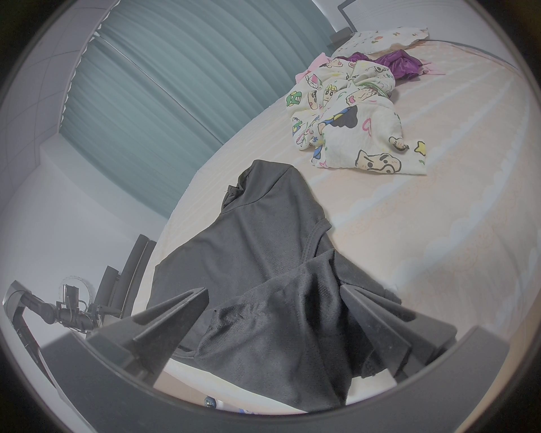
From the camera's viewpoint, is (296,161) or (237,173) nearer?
(296,161)

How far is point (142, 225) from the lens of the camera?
178.5 centimetres

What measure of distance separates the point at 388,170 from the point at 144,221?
2.68 m

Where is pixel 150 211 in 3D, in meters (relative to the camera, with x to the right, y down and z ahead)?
(-1.972, -0.084, 1.997)

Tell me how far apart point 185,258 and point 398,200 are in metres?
0.41

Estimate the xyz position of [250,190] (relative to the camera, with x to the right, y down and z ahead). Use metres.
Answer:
(-0.040, -0.053, 0.289)

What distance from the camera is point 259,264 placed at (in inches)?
6.55

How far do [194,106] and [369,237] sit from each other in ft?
6.00

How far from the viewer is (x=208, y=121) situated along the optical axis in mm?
1344

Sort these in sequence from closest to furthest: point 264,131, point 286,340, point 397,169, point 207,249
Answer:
point 286,340
point 397,169
point 207,249
point 264,131

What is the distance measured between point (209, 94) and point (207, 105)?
0.12 metres

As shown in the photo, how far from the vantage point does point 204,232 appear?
32.0cm

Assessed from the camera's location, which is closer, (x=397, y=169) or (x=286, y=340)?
(x=286, y=340)

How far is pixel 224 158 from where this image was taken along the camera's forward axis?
717 millimetres

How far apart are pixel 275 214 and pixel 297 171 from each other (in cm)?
7.5

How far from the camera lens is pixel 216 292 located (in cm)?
18.4

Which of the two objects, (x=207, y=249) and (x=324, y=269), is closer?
(x=324, y=269)

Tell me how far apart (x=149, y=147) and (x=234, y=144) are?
4.943 feet

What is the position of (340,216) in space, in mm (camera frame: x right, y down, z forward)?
(73, -1, 145)

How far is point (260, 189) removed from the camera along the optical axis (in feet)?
0.87

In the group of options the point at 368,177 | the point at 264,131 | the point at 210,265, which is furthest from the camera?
the point at 264,131

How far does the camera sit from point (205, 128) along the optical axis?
1395 millimetres

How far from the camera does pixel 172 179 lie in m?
1.77
